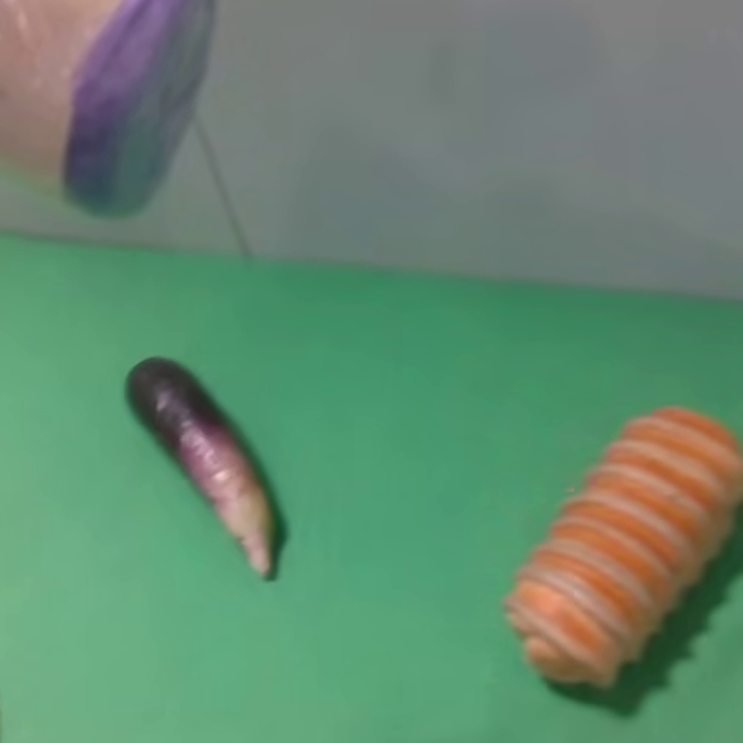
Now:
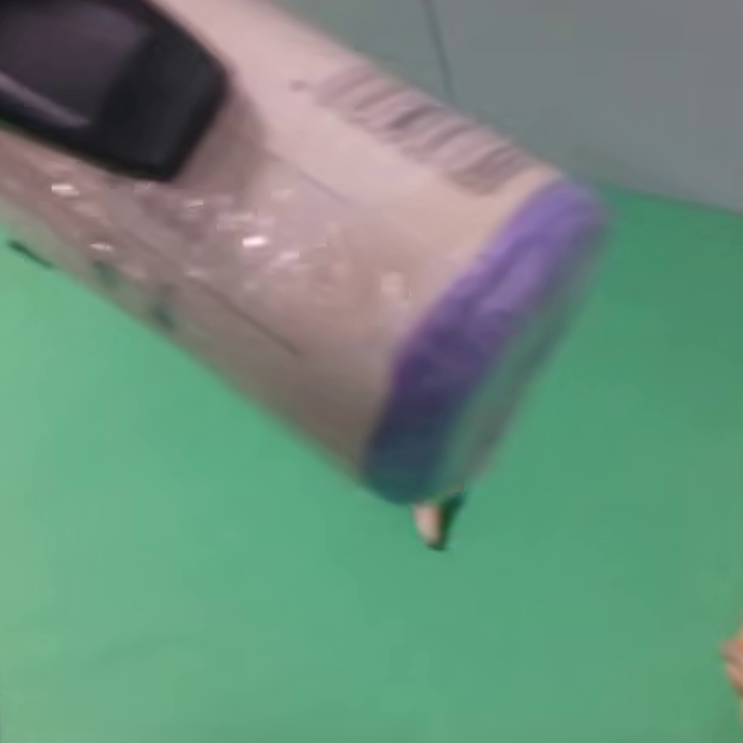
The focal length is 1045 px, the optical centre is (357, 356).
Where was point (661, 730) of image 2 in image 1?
[469, 681]
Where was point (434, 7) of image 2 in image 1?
[200, 130]
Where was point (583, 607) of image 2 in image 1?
[396, 601]
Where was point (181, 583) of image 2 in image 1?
[41, 656]
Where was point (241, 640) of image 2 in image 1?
[105, 692]
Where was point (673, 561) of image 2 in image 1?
[461, 551]
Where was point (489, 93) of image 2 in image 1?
[258, 198]
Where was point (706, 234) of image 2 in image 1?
[451, 293]
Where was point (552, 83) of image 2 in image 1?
[309, 184]
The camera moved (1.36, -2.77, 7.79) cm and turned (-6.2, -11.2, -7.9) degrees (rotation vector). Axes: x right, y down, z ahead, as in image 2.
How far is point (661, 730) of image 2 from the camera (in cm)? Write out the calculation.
Match in image 1: (469, 681)
Lens distortion: small
Without the rotation = (469, 681) rotated by (6.2, 11.2, 7.9) degrees = (637, 596)
Shift in y = 596 − 730 = -134 px
Pixels from centre = 596 − 356 = 240 px
Depth = (focal length × move down − pixels from centre × move ahead) ÷ shift = (1045 × (-2.77) − 240 × 7.79) ÷ (-134) = (-2894.65 − 1869.6) ÷ (-134) = -4764.25 ÷ (-134) = 35.6 cm
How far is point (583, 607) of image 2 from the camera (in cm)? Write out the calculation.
Match in image 1: (396, 601)
Lens distortion: small
Without the rotation = (396, 601) rotated by (6.2, 11.2, 7.9) degrees = (575, 506)
Shift in y = 506 − 607 = -101 px
Pixels from centre = 506 − 356 = 150 px
Depth = (focal length × move down − pixels from centre × move ahead) ÷ shift = (1045 × (-2.77) − 150 × 7.79) ÷ (-101) = (-2894.65 − 1168.5) ÷ (-101) = -4063.15 ÷ (-101) = 40.2 cm
